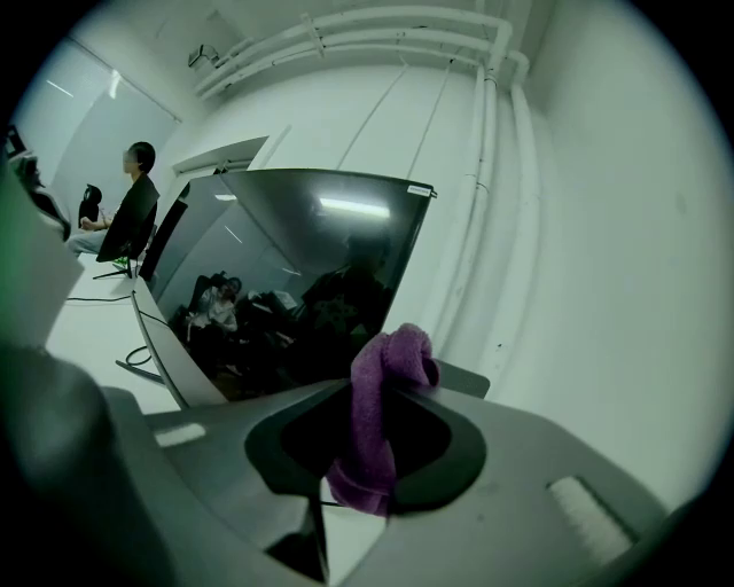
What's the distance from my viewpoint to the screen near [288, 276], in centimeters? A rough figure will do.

Estimated at 16 cm.

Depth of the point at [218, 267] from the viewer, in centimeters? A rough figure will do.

That's 19 cm.

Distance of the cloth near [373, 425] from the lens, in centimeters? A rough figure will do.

Around 9 cm.

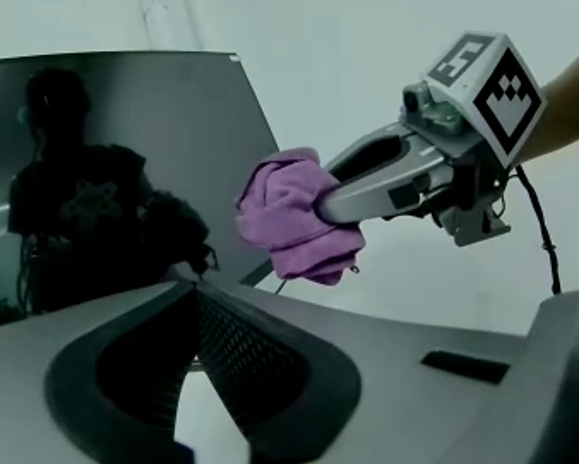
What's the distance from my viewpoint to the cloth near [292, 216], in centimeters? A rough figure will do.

Estimated at 22 cm.

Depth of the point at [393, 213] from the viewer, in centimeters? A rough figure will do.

That's 21 cm.

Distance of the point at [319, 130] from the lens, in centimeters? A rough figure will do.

Around 92 cm.

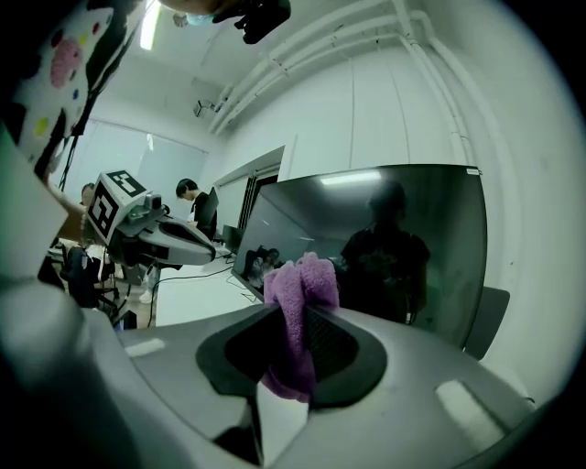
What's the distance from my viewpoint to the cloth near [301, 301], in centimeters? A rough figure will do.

Estimated at 10 cm.

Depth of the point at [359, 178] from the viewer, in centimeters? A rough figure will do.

That's 26 cm.

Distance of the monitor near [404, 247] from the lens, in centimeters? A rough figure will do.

Around 18 cm.

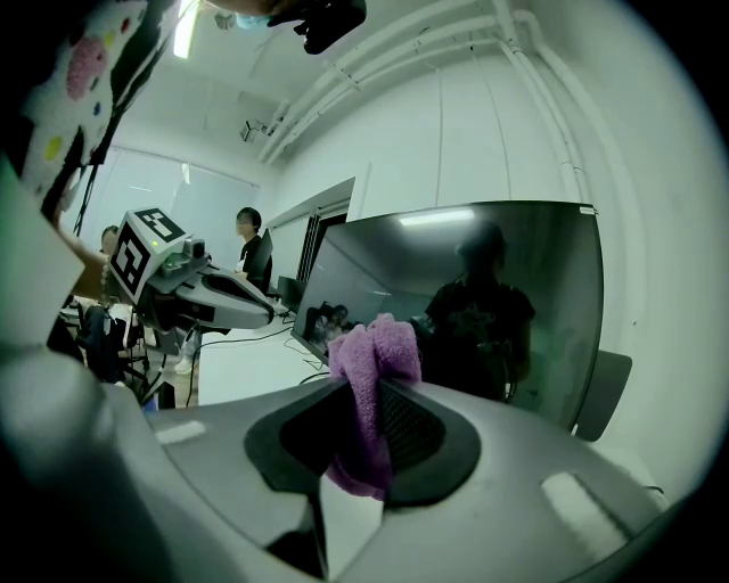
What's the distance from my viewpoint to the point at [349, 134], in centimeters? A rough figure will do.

Estimated at 128 cm.

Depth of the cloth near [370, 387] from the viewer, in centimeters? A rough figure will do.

That's 9 cm.

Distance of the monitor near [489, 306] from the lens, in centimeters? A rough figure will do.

Around 20 cm.

